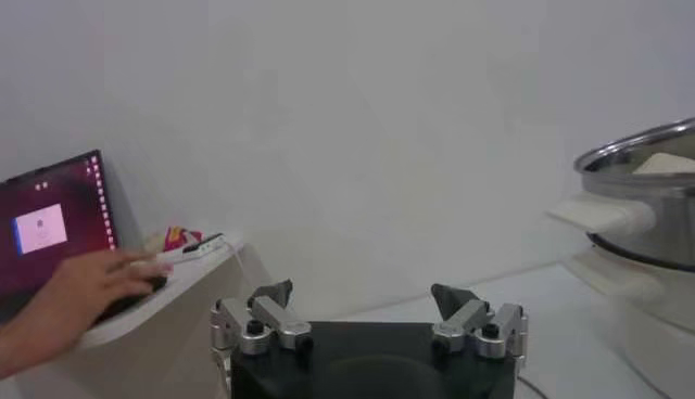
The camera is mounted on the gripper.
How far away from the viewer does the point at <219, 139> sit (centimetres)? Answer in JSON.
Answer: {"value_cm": 66.1}
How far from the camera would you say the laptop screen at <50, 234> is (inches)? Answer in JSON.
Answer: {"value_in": 27.4}
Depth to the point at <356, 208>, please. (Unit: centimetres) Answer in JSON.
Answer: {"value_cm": 65.8}
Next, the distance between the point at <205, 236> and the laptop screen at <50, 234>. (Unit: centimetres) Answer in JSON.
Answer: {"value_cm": 30.6}
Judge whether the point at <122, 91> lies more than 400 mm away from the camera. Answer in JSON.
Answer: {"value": true}
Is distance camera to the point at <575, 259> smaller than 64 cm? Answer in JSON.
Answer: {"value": true}
